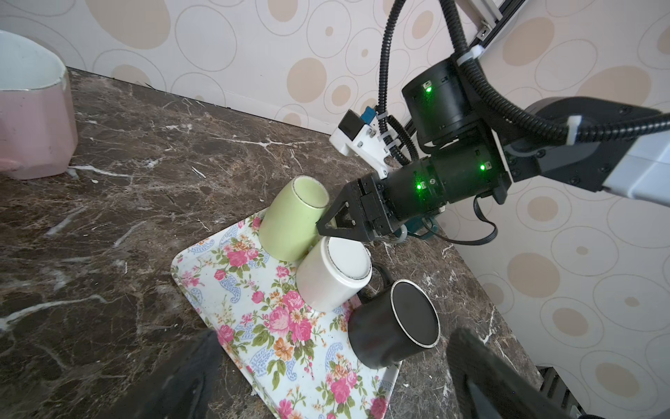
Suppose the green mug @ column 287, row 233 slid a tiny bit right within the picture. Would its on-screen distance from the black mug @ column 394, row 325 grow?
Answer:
no
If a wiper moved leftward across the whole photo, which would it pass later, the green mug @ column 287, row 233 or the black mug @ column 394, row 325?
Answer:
the green mug
